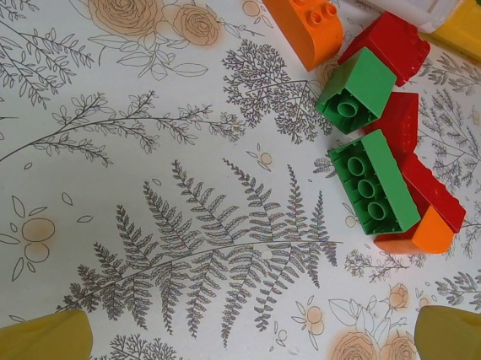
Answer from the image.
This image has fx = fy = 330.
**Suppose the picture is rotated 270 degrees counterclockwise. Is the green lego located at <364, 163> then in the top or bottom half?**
Bottom.

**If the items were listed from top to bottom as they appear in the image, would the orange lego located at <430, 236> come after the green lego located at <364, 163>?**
Yes.

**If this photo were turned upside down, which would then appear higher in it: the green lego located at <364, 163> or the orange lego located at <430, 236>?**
The orange lego.

